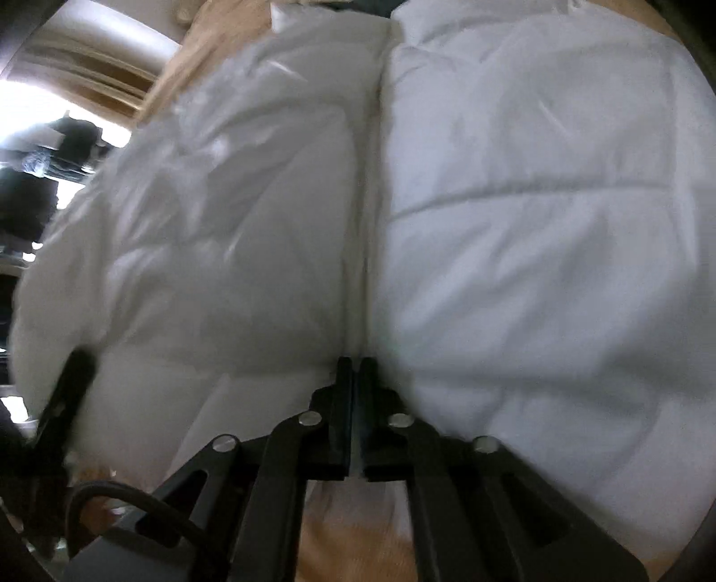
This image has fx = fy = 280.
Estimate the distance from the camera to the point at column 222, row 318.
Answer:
120 mm
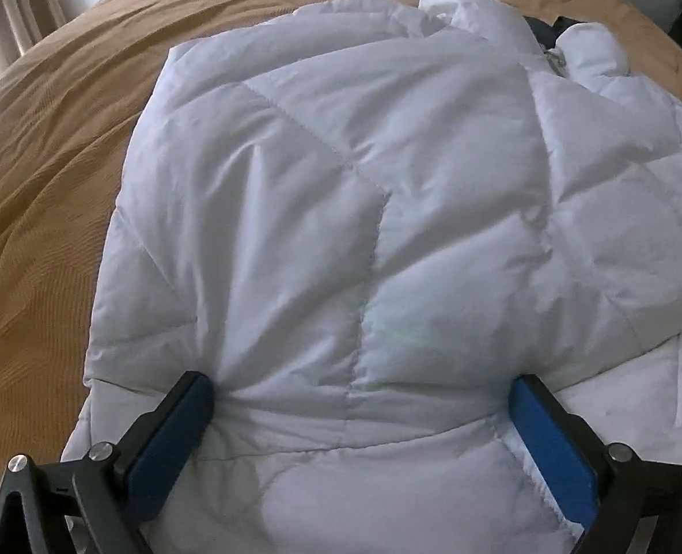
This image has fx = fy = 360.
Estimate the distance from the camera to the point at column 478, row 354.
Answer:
99 mm
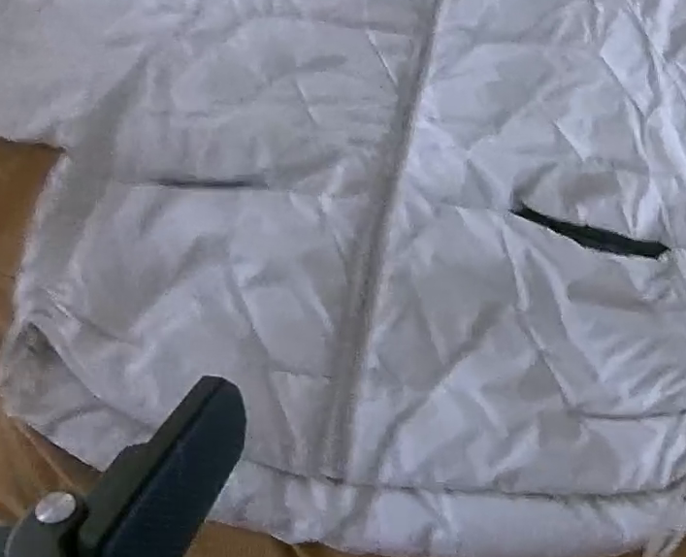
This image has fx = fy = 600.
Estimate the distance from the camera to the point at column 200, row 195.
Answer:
447 mm
